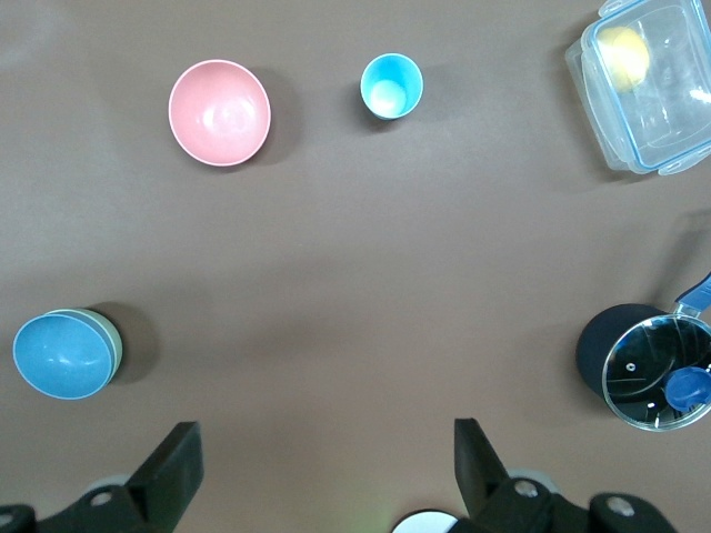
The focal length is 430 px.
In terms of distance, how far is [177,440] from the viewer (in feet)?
0.435

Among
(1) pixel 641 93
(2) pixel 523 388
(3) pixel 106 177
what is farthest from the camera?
(2) pixel 523 388

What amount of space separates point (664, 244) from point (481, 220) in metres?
0.279

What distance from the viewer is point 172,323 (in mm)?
674

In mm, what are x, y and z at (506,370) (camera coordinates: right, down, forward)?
(234, 162, 680)

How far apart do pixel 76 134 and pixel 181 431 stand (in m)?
0.650

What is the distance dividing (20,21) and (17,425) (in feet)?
2.059

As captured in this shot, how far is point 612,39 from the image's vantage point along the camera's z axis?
1.846ft

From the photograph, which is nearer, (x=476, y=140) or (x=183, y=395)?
(x=476, y=140)

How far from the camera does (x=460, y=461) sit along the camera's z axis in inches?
5.55

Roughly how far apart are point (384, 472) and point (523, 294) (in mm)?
371

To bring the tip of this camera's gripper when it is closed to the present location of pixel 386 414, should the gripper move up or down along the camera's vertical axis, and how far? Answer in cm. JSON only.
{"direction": "down", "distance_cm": 17.8}

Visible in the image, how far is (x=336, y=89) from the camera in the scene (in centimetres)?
60.6

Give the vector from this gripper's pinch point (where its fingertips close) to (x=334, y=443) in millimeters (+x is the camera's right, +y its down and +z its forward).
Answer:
(-28, 230, 544)

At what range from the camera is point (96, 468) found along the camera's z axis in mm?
728

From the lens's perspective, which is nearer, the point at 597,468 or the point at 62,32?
the point at 62,32

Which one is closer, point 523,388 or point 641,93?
point 641,93

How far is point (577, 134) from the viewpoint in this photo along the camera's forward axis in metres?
0.613

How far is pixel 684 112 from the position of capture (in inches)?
22.96

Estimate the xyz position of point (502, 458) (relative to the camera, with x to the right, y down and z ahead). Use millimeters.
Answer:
(240, 315, 709)

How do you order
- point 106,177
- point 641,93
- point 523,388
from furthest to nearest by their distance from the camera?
point 523,388 > point 106,177 > point 641,93

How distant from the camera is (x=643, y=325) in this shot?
0.581 m

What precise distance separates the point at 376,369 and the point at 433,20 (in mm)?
516

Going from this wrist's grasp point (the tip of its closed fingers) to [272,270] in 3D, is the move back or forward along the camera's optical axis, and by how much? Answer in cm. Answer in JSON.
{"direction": "forward", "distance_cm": 49.2}

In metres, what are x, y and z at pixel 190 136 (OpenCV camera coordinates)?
(-0.236, -0.186, 0.601)

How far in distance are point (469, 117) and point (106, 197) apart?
1.797ft

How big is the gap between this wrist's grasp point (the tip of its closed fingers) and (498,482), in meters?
0.070
